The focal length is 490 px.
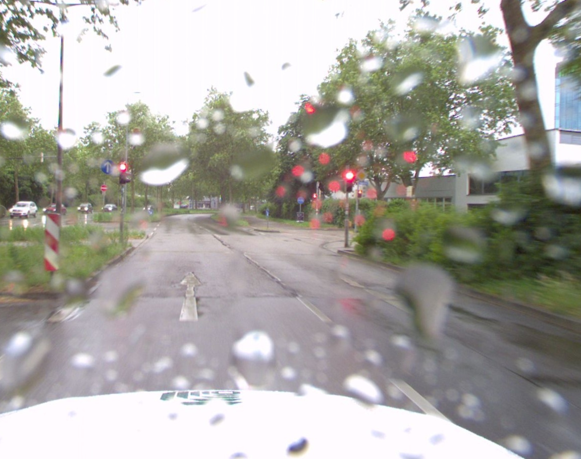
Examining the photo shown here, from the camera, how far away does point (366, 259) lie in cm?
1585

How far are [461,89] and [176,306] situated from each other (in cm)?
4130

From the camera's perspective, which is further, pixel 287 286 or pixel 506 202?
pixel 506 202

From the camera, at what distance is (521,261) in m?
10.7

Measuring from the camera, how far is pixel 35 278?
794 cm

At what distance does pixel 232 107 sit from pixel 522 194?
43.9 metres

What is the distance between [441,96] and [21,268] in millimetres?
40689

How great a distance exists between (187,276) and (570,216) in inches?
286

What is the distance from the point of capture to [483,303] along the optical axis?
357 inches

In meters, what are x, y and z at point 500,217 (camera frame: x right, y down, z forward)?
(4.06, -0.27, 10.96)

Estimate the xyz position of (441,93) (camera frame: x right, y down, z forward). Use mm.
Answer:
(12156, -11527, 44491)

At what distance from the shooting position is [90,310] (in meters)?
6.81

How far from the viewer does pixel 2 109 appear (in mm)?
39435

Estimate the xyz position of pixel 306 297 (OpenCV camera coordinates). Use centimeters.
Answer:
(16, 110, 843)

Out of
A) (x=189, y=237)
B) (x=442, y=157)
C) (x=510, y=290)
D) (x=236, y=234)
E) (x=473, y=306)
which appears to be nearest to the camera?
(x=473, y=306)

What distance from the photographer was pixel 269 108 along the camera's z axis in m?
55.1

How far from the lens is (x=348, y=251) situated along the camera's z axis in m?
17.9

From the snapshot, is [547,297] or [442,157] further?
[442,157]

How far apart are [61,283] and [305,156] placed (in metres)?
48.1

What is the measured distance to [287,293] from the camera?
339 inches

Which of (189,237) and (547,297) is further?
(189,237)

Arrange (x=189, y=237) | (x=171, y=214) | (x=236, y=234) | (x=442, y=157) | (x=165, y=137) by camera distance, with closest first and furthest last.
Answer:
(x=189, y=237) < (x=236, y=234) < (x=442, y=157) < (x=165, y=137) < (x=171, y=214)

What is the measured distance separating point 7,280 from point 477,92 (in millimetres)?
42690
